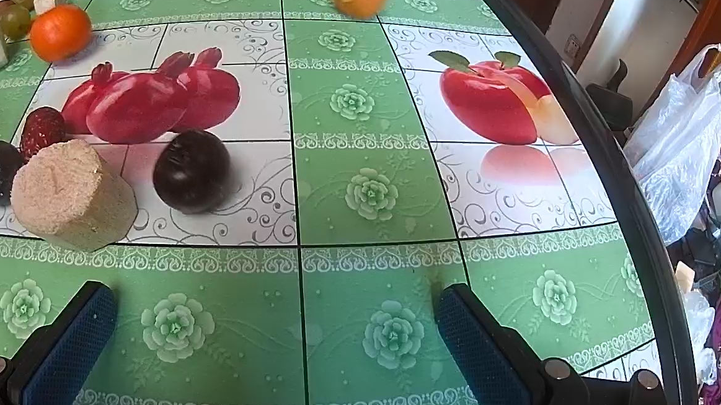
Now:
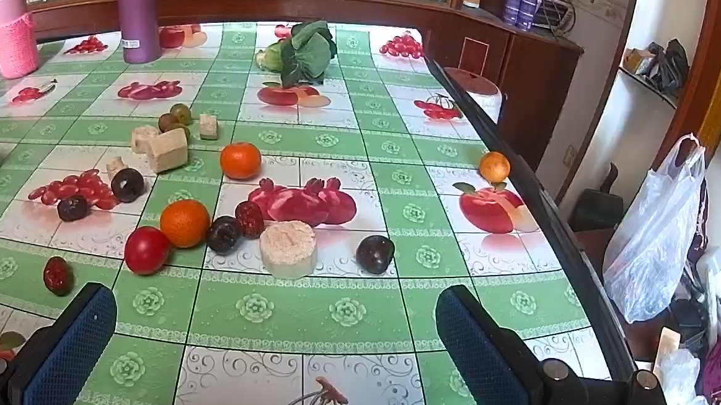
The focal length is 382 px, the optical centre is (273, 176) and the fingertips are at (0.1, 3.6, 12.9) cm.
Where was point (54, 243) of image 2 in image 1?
out of view
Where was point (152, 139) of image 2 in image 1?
out of view
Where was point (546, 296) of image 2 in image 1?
[593, 282]
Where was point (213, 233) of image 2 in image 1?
out of view
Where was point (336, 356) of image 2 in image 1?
out of view
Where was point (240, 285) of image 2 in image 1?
[14, 262]
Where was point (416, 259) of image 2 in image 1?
[344, 201]
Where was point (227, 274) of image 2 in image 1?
[1, 240]
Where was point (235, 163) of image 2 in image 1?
[45, 43]
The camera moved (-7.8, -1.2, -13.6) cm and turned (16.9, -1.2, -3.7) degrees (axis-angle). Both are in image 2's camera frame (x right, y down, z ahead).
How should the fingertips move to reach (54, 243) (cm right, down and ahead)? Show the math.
In image 1: out of view, so can't triangulate
Depth ≈ 25.7 cm
Right of the camera ≈ -16.9 cm
Down from the camera ≈ 5.2 cm
Offset = (right, down, depth) − fingertips = (-16.9, 5.2, 25.7) − (0.1, 3.6, 12.9) = (-17.0, 1.6, 12.8) cm
If I closed now, would that point be between the fingertips? no
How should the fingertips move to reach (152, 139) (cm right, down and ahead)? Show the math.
In image 1: out of view, so can't triangulate
Depth ≈ 31.7 cm
Right of the camera ≈ -10.4 cm
Down from the camera ≈ -3.2 cm
Offset = (right, down, depth) − fingertips = (-10.4, -3.2, 31.7) − (0.1, 3.6, 12.9) = (-10.5, -6.8, 18.8) cm
If I closed now, would that point be between the fingertips? no
